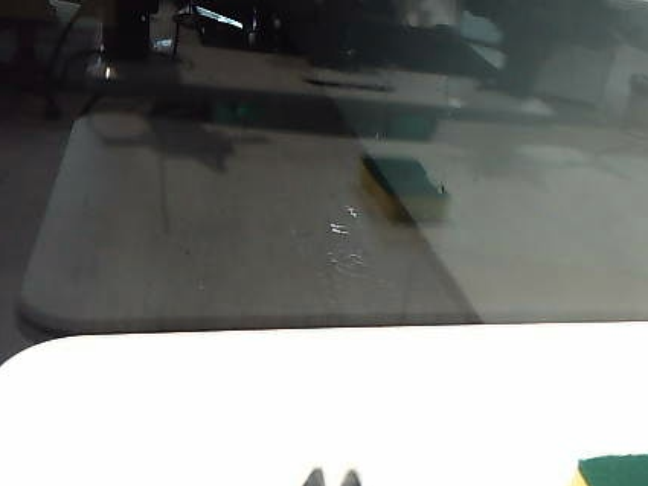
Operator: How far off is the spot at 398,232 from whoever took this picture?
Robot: Roughly 19.3 inches
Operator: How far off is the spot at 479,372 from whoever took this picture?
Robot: Roughly 19.0 inches
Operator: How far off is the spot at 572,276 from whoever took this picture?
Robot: Roughly 21.5 inches
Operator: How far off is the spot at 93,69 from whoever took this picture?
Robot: Roughly 15.6 inches
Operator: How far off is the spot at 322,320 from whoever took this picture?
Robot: Roughly 20.3 inches
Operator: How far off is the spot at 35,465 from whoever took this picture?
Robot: Roughly 14.7 inches
